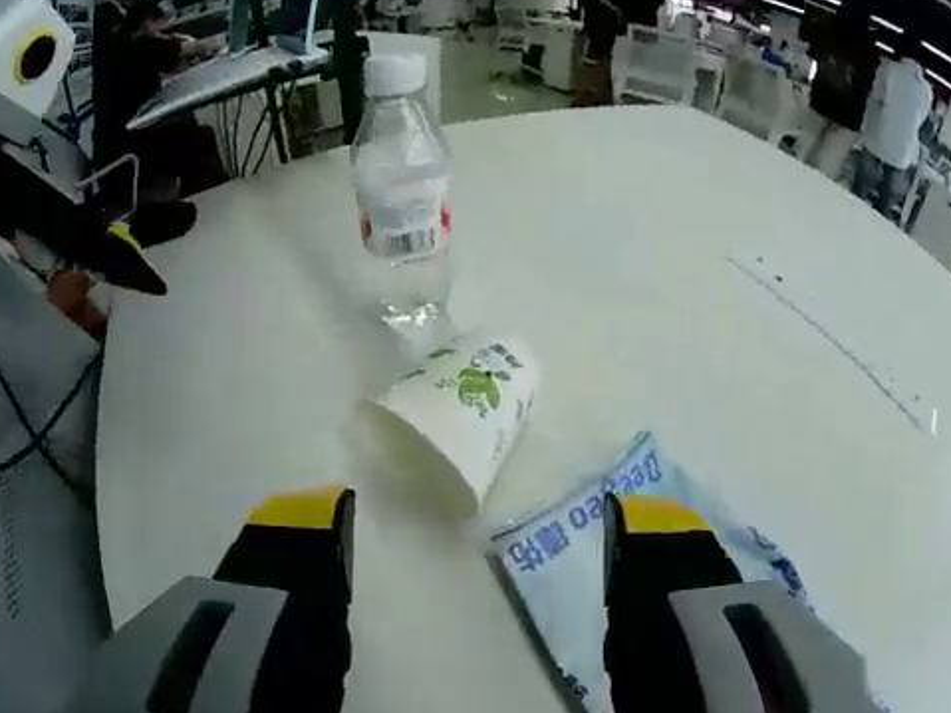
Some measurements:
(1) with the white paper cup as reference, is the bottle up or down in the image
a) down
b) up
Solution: b)
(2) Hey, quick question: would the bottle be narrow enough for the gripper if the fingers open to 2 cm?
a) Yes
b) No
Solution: b)
